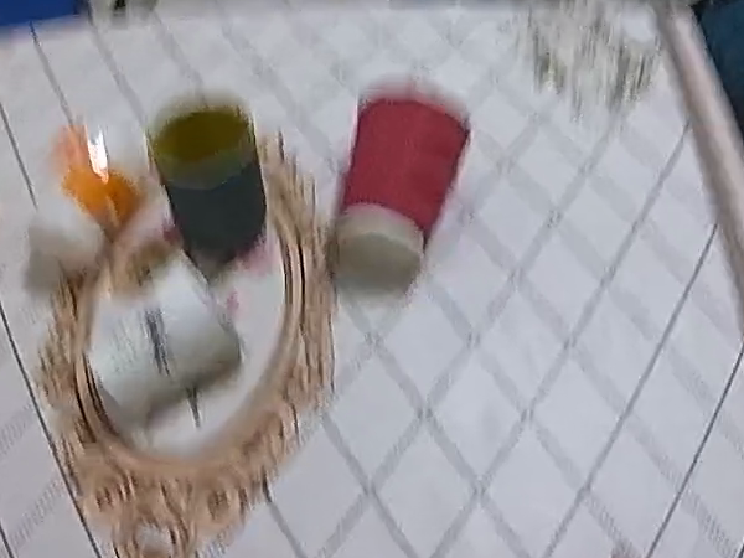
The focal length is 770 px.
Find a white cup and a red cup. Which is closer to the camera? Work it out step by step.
White cup: pixel (169, 341), depth ≈ 46.3 cm
Red cup: pixel (409, 139), depth ≈ 51.9 cm
Comparison: 46.3 < 51.9
Closer: white cup
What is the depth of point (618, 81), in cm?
65.2
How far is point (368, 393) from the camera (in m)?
0.510
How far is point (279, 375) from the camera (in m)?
0.517
